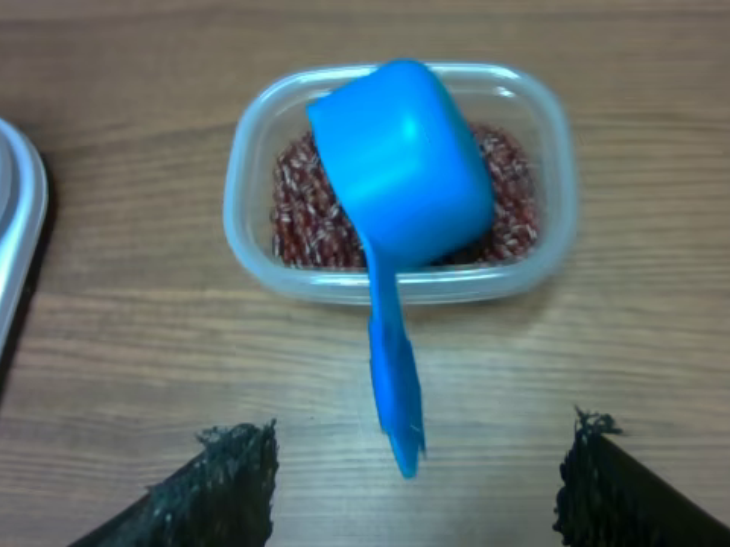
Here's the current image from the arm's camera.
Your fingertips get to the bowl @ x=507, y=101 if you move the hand 3.9 centimeters to the right, 4.6 centimeters up and 18.6 centimeters forward.
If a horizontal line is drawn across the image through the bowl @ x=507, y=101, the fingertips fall below it.
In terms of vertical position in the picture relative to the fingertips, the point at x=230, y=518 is further down.
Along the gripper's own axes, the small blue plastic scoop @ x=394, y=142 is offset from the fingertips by 1.2 centimeters to the left, 3.9 centimeters up and 11.5 centimeters forward.
